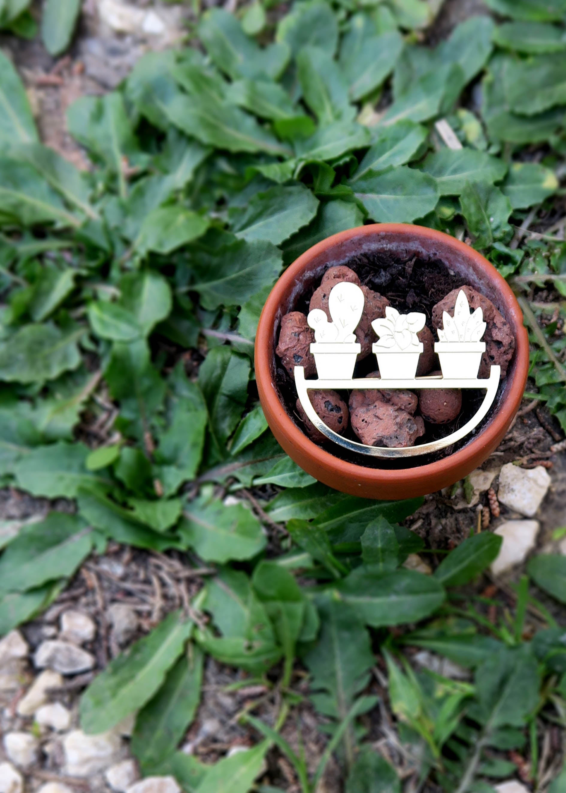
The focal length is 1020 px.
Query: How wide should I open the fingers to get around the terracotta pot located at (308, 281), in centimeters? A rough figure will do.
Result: 7 cm
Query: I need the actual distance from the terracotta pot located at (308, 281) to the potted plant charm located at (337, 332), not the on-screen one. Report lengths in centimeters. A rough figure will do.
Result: 3 cm
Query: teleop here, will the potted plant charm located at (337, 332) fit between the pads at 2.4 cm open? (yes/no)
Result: yes
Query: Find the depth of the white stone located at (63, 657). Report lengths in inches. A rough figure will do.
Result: 13 in
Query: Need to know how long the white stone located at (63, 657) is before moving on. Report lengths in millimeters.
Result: 19 mm
